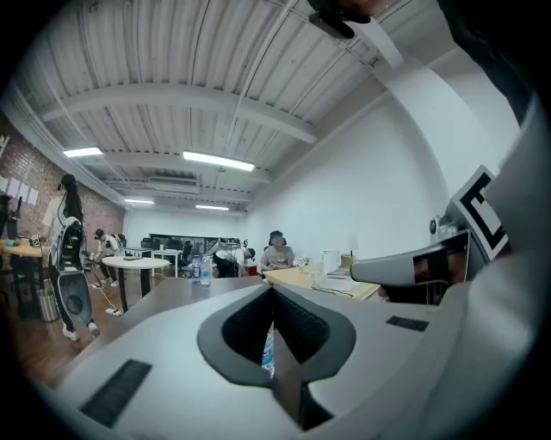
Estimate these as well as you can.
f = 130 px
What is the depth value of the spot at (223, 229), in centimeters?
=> roughly 514.9 centimeters
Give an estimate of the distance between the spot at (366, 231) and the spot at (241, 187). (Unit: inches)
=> roughly 172.7 inches
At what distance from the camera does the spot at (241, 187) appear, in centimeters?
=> roughly 483.7 centimeters
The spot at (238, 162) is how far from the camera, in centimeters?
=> roughly 216.3 centimeters
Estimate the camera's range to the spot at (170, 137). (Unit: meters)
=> roughly 1.979 meters
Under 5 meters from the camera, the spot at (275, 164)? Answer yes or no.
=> yes
